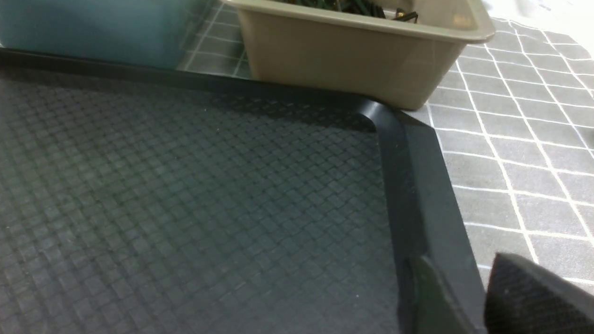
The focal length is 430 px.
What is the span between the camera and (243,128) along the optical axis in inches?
13.70

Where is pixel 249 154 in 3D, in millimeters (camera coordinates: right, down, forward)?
(-36, -10, 325)

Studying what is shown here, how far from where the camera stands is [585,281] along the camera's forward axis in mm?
270

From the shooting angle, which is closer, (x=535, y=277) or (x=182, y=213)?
(x=535, y=277)

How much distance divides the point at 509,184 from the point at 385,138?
0.103 meters

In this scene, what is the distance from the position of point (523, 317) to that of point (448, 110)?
340mm

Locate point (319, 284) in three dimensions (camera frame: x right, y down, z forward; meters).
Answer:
(0.013, 0.068, 0.247)

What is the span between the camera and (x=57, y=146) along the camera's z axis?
12.15 inches

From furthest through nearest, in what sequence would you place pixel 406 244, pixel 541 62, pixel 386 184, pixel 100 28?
pixel 541 62 → pixel 100 28 → pixel 386 184 → pixel 406 244

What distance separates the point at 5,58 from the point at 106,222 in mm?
221

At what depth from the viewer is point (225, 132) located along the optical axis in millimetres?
340

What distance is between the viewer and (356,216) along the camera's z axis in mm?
288

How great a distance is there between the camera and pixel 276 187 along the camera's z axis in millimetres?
301

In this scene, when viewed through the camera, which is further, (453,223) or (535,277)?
(453,223)

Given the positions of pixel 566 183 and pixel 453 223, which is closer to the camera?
pixel 453 223

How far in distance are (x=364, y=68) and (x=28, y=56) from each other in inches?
11.52

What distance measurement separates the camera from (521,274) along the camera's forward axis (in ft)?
0.308

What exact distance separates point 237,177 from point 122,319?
0.392 feet

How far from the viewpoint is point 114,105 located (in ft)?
1.151

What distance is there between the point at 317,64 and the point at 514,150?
186mm

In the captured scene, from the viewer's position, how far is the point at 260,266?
0.251 metres

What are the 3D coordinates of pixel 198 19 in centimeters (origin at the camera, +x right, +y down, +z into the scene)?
(-10.5, -15.7, 46.2)

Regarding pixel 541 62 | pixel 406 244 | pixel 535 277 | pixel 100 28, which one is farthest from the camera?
pixel 541 62
